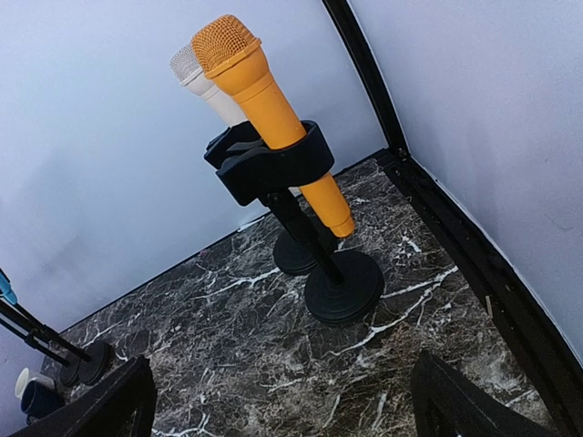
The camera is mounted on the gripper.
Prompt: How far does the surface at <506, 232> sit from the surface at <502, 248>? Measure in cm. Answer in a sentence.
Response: I get 4.1cm.

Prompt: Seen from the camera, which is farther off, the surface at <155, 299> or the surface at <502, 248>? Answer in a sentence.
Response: That's the surface at <155, 299>.

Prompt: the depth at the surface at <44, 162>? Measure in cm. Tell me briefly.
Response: 49.1cm from the camera.

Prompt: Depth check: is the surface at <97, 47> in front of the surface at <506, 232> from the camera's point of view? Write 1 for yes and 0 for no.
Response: 0

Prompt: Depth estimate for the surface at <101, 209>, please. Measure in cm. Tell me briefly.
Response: About 57.8cm from the camera.

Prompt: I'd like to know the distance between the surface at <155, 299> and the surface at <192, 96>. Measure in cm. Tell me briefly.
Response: 42.3cm or so.

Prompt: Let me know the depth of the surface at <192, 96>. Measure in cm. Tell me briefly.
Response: 48.4cm, roughly.

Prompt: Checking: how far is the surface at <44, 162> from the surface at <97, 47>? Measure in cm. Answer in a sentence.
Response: I get 25.7cm.

